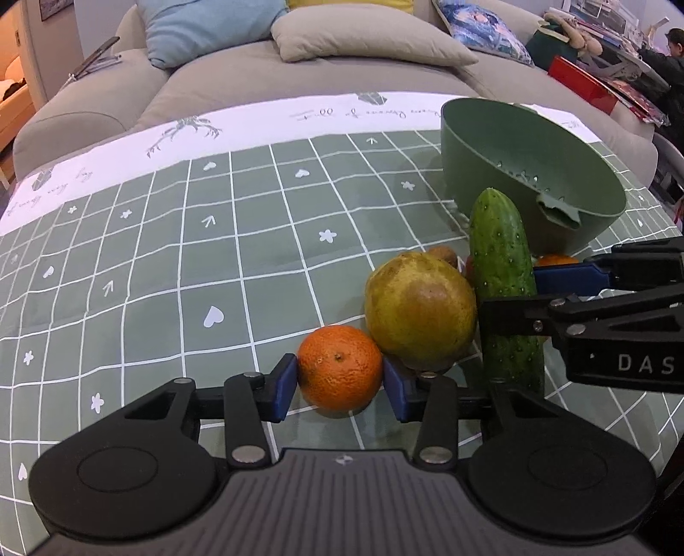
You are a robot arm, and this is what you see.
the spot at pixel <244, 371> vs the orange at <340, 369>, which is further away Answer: the spot at pixel <244, 371>
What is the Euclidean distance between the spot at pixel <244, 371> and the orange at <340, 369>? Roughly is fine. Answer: about 0.08 metres
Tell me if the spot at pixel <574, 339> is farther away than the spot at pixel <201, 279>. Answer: no
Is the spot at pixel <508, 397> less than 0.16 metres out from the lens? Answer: yes
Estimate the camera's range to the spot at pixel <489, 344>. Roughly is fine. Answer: about 0.16 metres
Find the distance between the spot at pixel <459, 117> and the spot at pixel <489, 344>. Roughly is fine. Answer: about 0.24 metres
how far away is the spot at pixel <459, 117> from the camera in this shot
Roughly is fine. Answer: about 0.28 metres
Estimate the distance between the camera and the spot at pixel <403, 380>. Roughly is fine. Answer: about 0.11 metres
